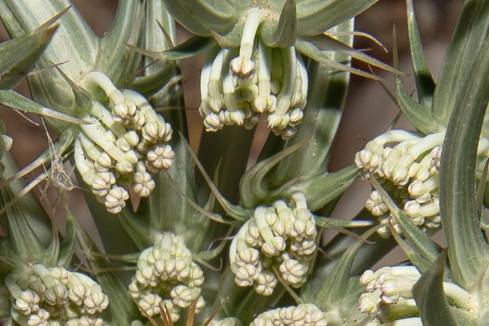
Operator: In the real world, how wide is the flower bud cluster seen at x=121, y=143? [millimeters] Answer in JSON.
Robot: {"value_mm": 8}
